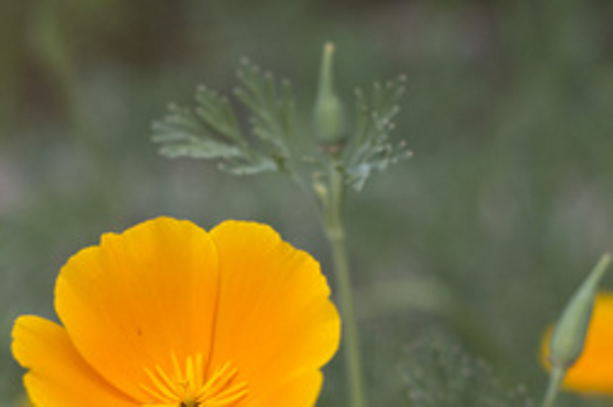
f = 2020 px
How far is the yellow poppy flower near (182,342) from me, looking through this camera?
33.4 centimetres, roughly.
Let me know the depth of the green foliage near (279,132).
Its depth is about 35.5 centimetres.
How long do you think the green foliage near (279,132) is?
Around 4.4 centimetres, longest side.
